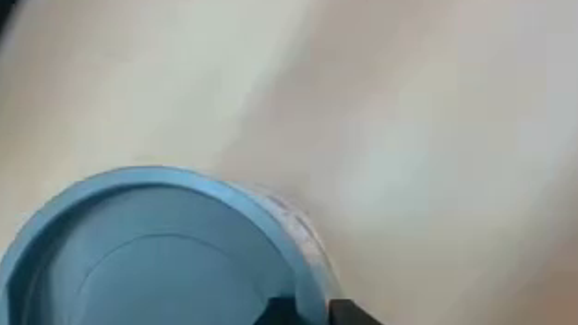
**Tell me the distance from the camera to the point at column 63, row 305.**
11.7 cm.

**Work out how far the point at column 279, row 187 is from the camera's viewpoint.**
20.4 cm.

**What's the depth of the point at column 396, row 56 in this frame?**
20.3 cm.

